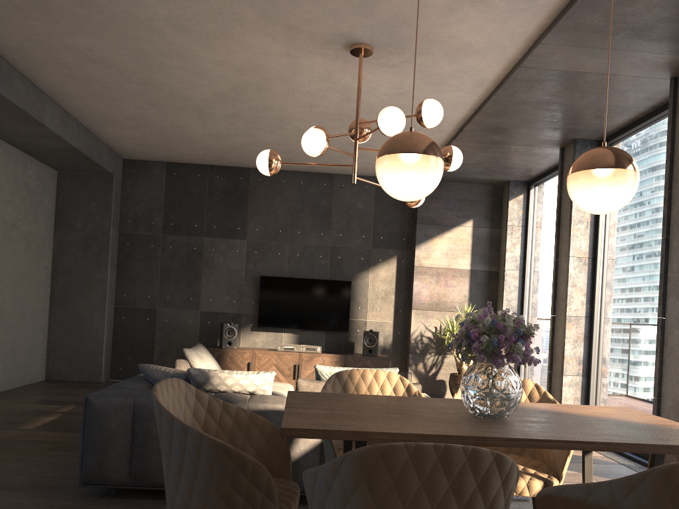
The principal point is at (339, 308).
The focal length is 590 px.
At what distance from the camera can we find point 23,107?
5.23 metres

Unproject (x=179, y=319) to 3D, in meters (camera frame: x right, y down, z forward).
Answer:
(-2.21, 0.16, 8.10)

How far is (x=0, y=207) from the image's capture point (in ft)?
20.9

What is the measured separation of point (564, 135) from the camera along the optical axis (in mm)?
5870

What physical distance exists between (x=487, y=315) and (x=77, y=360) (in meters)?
6.97

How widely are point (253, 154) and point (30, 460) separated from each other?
474 centimetres

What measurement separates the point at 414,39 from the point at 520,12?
29.8 inches

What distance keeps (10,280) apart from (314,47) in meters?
4.54

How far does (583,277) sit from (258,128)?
3.76m

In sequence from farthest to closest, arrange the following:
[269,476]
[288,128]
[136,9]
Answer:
[288,128] > [136,9] > [269,476]

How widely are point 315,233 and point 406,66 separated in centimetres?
384

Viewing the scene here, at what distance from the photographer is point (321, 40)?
4.21 metres

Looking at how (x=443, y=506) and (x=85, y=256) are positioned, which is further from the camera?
(x=85, y=256)

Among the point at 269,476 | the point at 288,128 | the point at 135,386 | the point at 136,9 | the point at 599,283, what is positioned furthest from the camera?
the point at 288,128

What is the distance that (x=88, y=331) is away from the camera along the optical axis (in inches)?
305

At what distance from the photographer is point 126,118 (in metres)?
6.27

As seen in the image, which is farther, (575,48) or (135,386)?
(575,48)

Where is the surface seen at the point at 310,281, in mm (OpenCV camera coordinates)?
(-400, -372, 8130)

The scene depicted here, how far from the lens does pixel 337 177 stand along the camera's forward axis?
8.24m

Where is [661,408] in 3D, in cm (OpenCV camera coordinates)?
(239, 75, 434)

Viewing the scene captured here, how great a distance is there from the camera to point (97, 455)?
320 centimetres

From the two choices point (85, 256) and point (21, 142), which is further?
point (85, 256)

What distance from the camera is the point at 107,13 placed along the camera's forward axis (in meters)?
4.00
